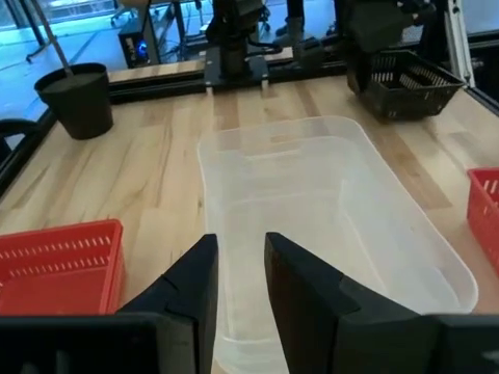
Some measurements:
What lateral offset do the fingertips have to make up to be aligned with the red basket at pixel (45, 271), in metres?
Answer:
From here, 0.185 m to the left.
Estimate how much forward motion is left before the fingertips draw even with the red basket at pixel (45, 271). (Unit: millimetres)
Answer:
I'd say 208 mm.
